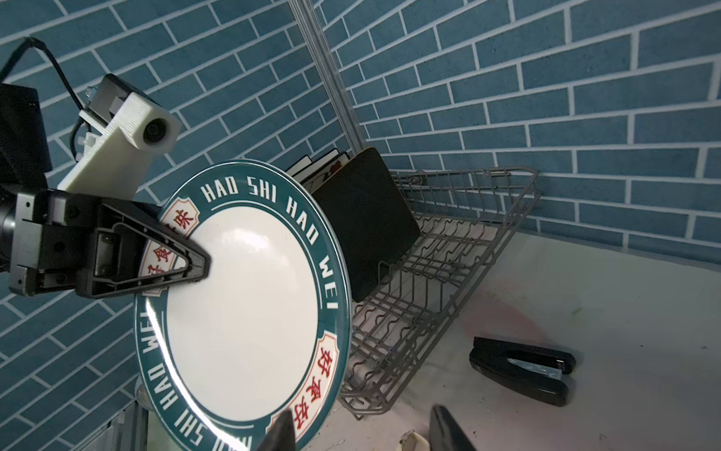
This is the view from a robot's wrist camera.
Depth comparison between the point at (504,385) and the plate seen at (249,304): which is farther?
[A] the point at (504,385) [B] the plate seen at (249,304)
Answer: A
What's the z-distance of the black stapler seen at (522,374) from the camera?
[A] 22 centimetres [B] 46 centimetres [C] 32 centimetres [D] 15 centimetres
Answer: C
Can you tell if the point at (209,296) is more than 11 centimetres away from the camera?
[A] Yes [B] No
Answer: A
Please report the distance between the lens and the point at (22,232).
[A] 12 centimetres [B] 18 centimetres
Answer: B
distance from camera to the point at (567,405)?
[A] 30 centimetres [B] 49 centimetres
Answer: A
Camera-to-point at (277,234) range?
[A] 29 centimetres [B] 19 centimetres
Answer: B
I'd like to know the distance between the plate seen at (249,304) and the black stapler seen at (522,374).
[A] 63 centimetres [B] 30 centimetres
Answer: B
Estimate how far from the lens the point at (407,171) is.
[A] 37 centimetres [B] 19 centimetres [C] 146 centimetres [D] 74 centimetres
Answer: D
